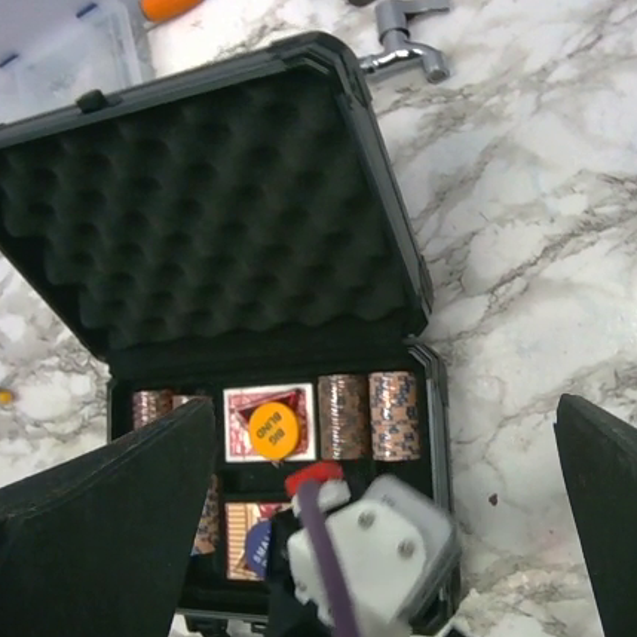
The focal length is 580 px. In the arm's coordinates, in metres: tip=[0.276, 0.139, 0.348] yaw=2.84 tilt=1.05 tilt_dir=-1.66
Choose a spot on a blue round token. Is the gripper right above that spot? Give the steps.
Blue round token: pixel (256, 539)
Spot straight below the gripper: (547, 415)
Error right in the image ~ -0.240 m
Error up in the image ~ -0.101 m
Image right, in the arm's axes = (cos(yaw), sin(yaw)) = (cos(2.84), sin(2.84)) = (-0.955, 0.297)
Image up, in the arm's axes = (-sin(yaw), cos(yaw)) = (-0.297, -0.955)
Move = error right * image right + error up * image up = -0.240 * (-0.955, 0.297) + (-0.101) * (-0.297, -0.955) = (0.259, 0.025) m
Target = tip + move = (0.276, 0.139) + (0.259, 0.025) = (0.535, 0.164) m
Length of the move = sqrt(0.259**2 + 0.025**2) = 0.260 m
Lined up (within 0.02 m)? 0.260 >= 0.02, so no
